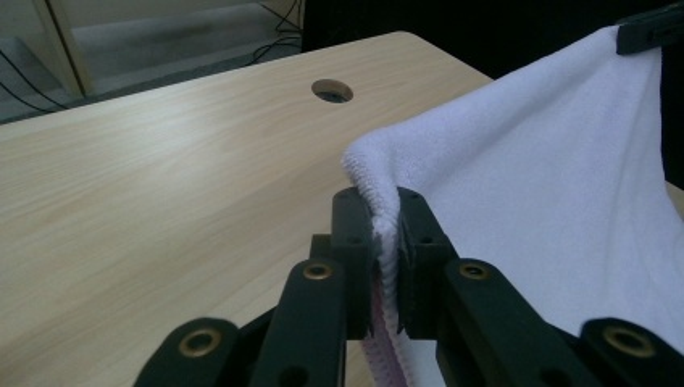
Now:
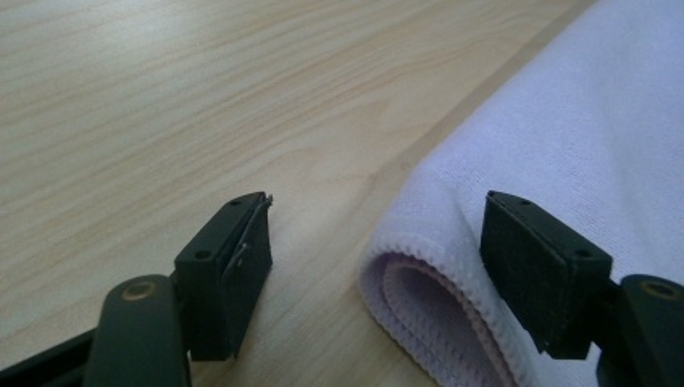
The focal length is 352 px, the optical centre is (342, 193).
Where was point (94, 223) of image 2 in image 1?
out of view
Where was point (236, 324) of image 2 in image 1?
on the gripper
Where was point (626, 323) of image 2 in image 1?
on the gripper
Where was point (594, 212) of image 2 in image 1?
out of view
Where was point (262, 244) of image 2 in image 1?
on the gripper
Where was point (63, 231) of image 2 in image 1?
out of view
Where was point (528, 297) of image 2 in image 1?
on the gripper
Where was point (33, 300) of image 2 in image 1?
out of view
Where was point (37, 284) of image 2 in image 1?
out of view
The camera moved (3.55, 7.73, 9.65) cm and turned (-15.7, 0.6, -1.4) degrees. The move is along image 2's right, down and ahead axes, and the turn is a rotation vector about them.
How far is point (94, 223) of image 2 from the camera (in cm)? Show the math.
In image 1: out of view, so can't triangulate
Estimated depth: about 10.3 cm
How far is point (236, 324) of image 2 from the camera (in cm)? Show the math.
In image 1: it moves with the camera, so can't triangulate
Estimated depth: about 7.1 cm
